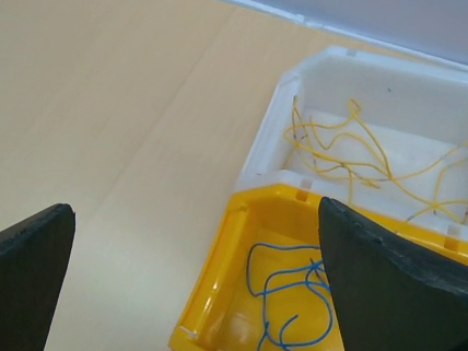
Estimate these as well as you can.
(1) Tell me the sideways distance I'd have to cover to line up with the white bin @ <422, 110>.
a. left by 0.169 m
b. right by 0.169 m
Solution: b
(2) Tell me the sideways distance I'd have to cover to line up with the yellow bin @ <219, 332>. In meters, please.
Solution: right by 0.012 m
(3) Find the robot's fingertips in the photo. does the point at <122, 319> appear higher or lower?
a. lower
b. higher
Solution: a
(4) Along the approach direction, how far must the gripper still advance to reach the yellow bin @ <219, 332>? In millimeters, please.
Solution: 18 mm
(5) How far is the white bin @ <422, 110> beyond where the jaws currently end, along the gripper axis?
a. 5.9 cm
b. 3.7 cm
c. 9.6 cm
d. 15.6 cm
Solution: d
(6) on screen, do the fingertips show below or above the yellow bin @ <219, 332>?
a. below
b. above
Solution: b
